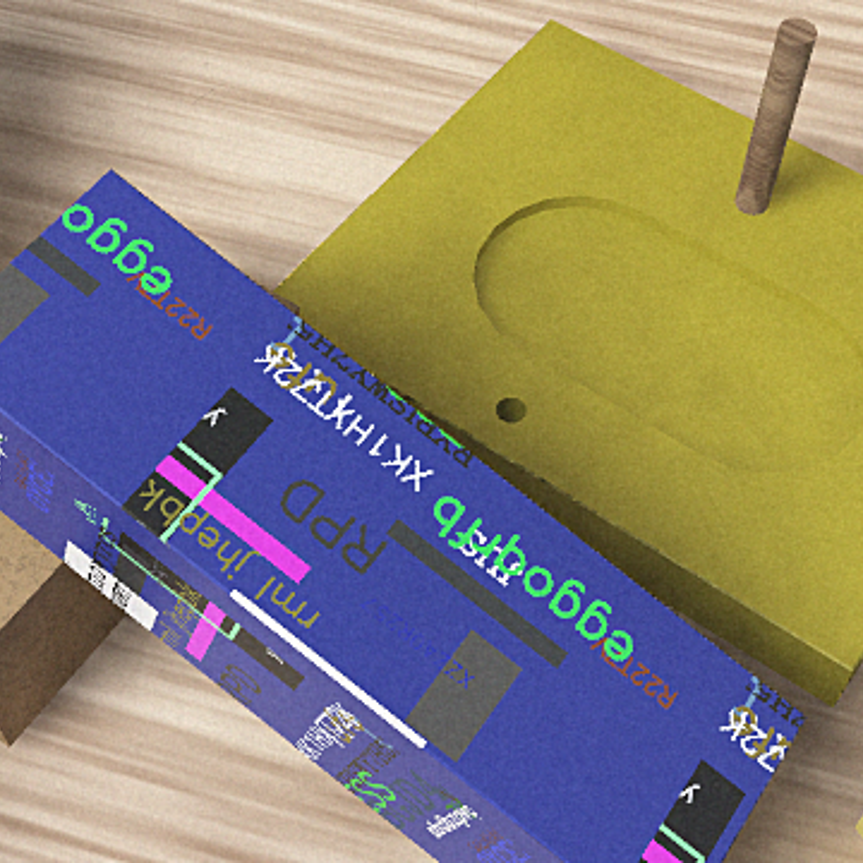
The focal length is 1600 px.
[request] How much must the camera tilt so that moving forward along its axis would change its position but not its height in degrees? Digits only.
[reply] 56
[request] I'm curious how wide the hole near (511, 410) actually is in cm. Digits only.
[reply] 0.7
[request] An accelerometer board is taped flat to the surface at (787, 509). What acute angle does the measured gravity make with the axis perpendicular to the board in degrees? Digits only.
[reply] 0
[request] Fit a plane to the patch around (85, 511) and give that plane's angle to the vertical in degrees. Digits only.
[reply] 0
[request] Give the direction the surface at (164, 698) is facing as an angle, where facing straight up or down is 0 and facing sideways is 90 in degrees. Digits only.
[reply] 0
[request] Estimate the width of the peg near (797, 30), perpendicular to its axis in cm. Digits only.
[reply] 0.9
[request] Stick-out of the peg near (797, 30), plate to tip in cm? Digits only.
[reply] 5.7
